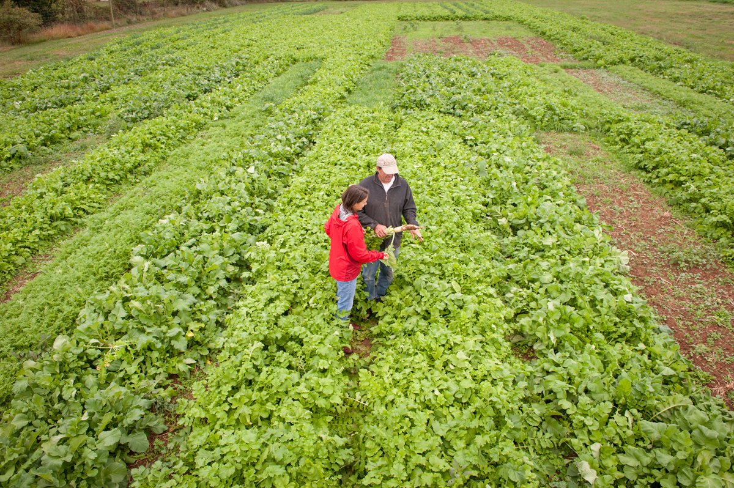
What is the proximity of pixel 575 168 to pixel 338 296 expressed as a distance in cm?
824

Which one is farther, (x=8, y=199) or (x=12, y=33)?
(x=12, y=33)

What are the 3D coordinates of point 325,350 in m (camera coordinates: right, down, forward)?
(-0.52, 1.35, 4.77)

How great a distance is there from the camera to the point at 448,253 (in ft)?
20.8

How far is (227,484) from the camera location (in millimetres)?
3707

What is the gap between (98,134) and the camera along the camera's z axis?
41.4 feet

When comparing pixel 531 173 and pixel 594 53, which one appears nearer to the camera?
pixel 531 173

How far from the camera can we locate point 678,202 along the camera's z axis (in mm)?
8914

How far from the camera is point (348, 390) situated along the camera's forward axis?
16.1ft

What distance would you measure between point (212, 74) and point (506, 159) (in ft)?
48.5

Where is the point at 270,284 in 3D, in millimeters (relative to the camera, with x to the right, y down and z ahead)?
(-1489, 619, 5840)

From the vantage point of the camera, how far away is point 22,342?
18.2 feet

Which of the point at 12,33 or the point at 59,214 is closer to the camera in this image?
the point at 59,214

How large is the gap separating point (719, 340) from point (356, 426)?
555 cm

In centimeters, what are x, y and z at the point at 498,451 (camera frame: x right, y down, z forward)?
(136, 215, 392)

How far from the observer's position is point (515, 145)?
10211 mm

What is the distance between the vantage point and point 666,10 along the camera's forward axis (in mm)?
39000

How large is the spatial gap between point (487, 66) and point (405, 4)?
103ft

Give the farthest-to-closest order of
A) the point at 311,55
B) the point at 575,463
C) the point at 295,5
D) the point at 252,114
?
1. the point at 295,5
2. the point at 311,55
3. the point at 252,114
4. the point at 575,463

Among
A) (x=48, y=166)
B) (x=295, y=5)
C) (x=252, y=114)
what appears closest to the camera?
(x=48, y=166)

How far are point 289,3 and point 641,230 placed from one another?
53.4 metres

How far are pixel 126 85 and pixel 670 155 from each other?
67.6 feet

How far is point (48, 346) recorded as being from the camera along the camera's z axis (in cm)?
551
